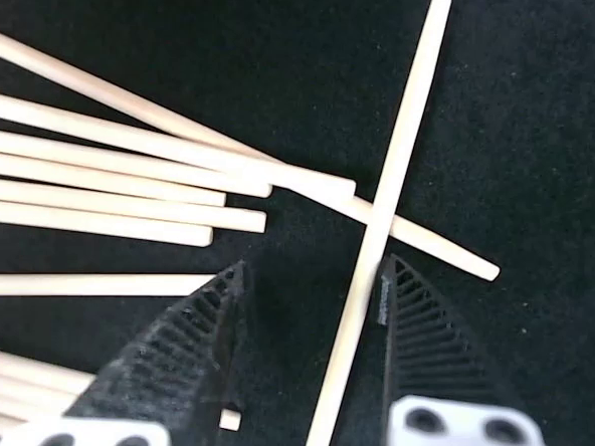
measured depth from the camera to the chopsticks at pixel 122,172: 12 centimetres
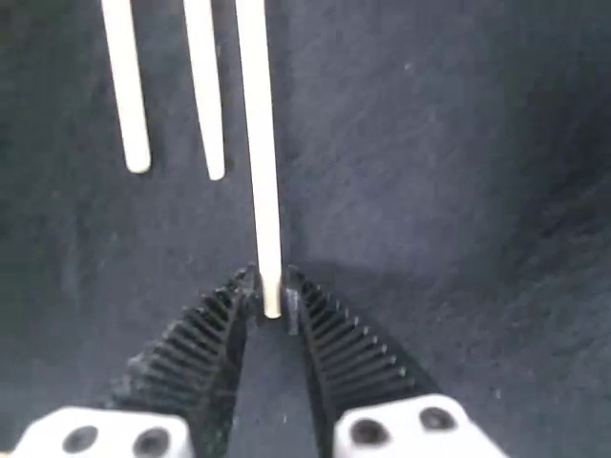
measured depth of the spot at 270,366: 15 centimetres
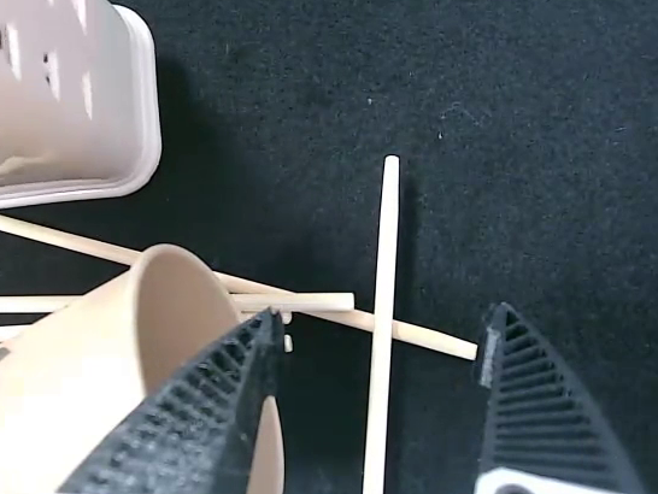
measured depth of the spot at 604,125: 19 centimetres
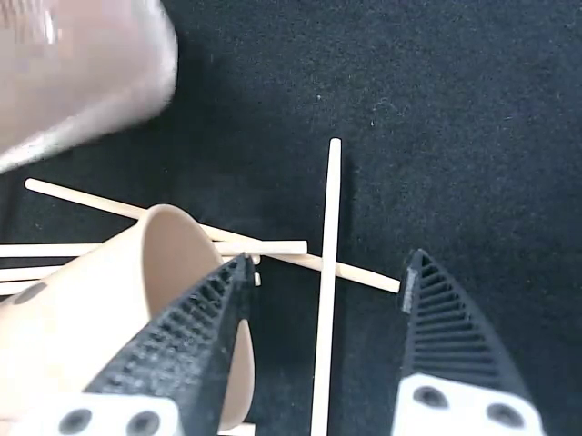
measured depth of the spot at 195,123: 21 centimetres
